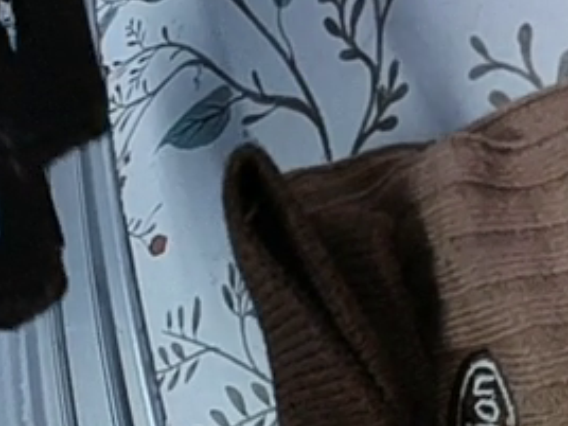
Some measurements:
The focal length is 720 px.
Checking: how far is point (x=505, y=176) from my camera right now (cm)? Leave out the unit.
10.2
Has point (x=414, y=22) got more than 25 cm of space between it and the camera? True or false?
false
Let me know the depth of point (x=202, y=399). I need it in cm. Leave out the unit.
15.2
Find the real distance, not the image one, between point (x=202, y=399) and point (x=460, y=407). I need it in cm. Leave out the unit.
7.2
Is it the case that point (x=460, y=407) lies farther from the camera than point (x=414, y=92)? True or false?
false
Between point (x=505, y=176) and point (x=329, y=217), what's the distance (cm)? Leave out the unit.
2.8
What's the distance to point (x=329, y=217) from the camera position (cm)? Leave out the unit.
11.2
